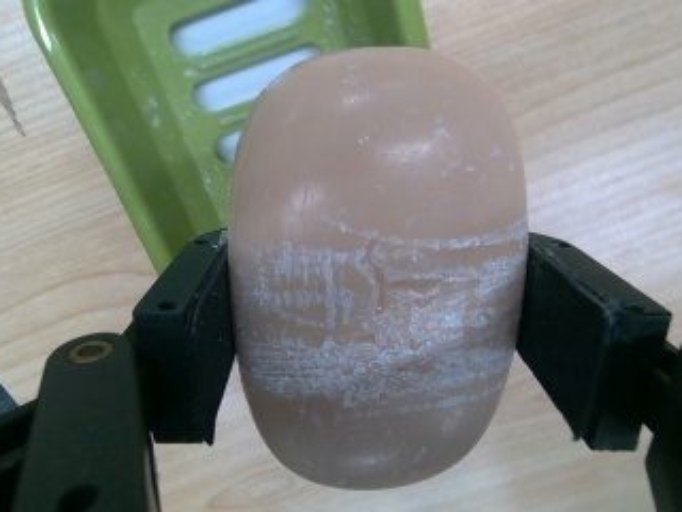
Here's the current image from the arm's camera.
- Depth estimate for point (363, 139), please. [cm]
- approximately 6.5 cm
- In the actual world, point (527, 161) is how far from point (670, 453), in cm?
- approximately 12.2 cm
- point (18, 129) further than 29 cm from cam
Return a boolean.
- false
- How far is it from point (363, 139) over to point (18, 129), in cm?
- approximately 14.5 cm
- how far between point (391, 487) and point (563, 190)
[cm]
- approximately 13.2 cm
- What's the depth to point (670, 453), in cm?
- approximately 6.4 cm
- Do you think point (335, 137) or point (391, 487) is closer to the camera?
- point (335, 137)
